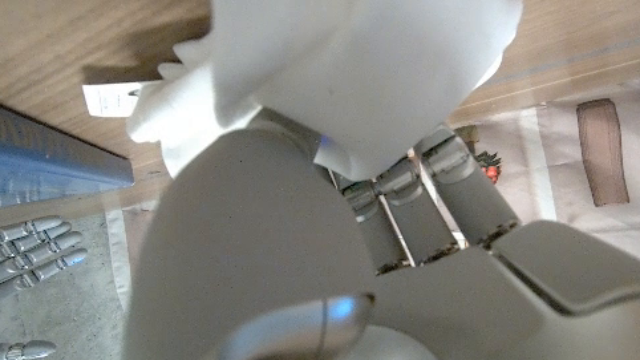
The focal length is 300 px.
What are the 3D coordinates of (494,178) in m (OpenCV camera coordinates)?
(0.314, -0.002, 0.498)

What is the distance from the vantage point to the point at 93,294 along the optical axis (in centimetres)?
89.1

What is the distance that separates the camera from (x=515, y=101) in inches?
15.79

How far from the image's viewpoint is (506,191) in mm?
489

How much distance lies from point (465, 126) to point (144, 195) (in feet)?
2.072

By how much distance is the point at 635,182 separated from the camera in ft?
1.359

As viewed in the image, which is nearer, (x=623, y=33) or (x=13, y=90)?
(x=13, y=90)

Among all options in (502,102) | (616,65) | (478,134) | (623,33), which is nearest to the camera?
(623,33)

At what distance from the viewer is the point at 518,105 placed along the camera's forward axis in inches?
17.37

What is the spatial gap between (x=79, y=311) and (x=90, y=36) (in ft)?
3.284

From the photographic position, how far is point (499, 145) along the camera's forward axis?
1.628ft

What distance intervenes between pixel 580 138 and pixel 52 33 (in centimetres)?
61.7

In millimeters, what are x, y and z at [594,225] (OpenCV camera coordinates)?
(451, 68, 435)

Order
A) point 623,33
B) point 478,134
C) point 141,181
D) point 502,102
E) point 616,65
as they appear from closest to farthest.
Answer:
point 623,33 < point 616,65 < point 502,102 < point 141,181 < point 478,134

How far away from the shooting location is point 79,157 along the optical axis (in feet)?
0.698

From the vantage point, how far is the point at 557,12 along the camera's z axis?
0.494ft

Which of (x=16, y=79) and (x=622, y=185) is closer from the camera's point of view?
(x=16, y=79)

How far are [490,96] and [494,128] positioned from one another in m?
0.204

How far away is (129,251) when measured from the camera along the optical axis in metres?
0.881

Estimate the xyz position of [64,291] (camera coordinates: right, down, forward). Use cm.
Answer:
(-66.1, 27.1, 84.4)

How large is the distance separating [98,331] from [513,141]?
1.123 meters

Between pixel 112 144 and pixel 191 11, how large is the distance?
18.2 centimetres

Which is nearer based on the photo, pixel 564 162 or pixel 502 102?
pixel 502 102
